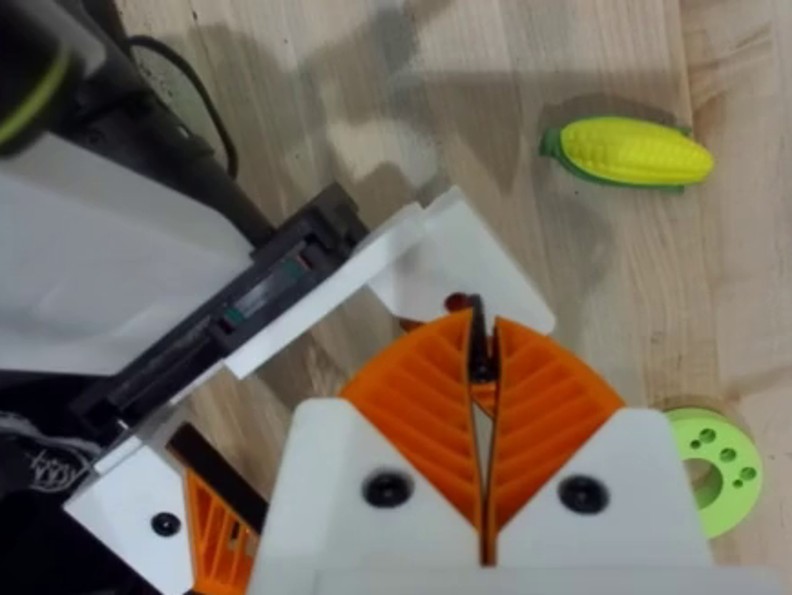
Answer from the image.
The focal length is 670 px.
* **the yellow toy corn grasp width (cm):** 3.2
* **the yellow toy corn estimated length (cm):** 8.7
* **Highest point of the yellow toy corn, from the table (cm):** 3.1
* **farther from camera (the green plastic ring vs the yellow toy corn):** green plastic ring
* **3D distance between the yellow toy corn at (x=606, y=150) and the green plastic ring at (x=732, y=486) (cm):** 21.7
